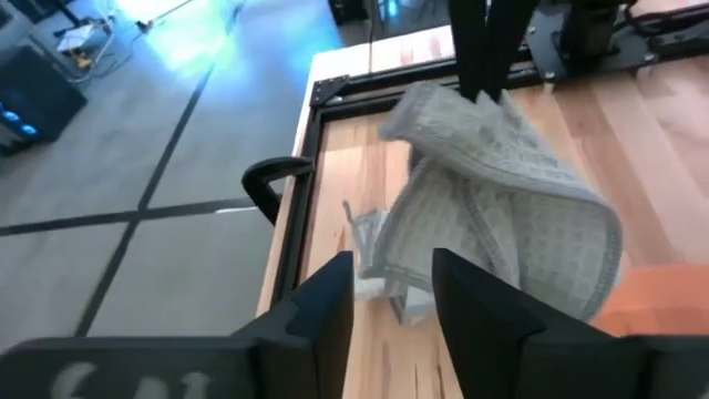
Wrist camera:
* **the surface at 684,234 camera distance:** 0.32 m
* **the surface at 120,267 depth:** 1.68 m
* **point-to-point distance the surface at 120,267–the surface at 684,234:** 1.98 m
* **the surface at 124,84 z-depth:** 2.84 m
* **the surface at 171,144 depth from viewpoint:** 2.16 m
